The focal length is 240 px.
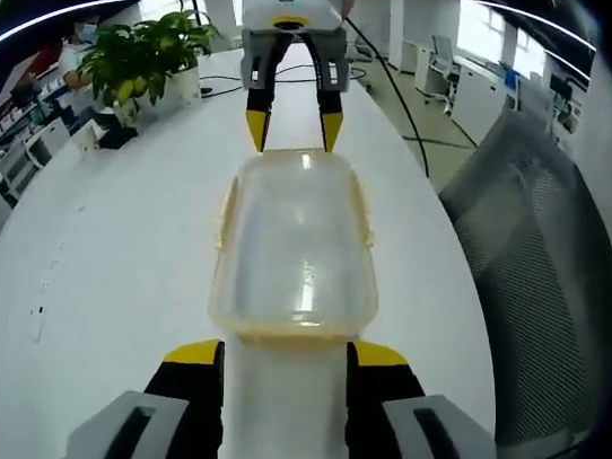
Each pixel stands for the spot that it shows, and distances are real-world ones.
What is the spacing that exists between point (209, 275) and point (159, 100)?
20.73 inches

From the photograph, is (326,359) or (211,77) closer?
(326,359)

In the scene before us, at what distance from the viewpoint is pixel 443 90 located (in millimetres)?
2639

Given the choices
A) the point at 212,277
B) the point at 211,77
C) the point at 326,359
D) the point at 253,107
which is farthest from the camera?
the point at 211,77

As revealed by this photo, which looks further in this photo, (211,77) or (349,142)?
(211,77)

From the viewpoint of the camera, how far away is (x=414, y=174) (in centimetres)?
33.6

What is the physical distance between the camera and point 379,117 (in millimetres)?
458

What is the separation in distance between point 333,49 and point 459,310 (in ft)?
0.921

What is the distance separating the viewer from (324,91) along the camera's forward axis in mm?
193

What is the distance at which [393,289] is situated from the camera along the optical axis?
0.220 meters

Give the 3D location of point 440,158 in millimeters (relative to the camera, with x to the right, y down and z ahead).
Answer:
(1216, -631, 1820)

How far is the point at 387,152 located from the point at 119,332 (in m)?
0.454

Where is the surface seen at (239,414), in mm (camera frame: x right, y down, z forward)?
(-50, 151, 145)

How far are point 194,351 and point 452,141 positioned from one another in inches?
105.22

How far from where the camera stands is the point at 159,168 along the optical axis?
1.155 ft

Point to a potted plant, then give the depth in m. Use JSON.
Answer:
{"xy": [143, 55], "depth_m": 0.342}

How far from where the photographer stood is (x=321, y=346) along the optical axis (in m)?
0.186

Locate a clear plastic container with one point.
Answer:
(293, 247)

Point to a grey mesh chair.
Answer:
[539,258]

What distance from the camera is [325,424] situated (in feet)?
0.468

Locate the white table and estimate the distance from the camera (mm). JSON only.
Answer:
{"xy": [87, 270], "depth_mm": 222}
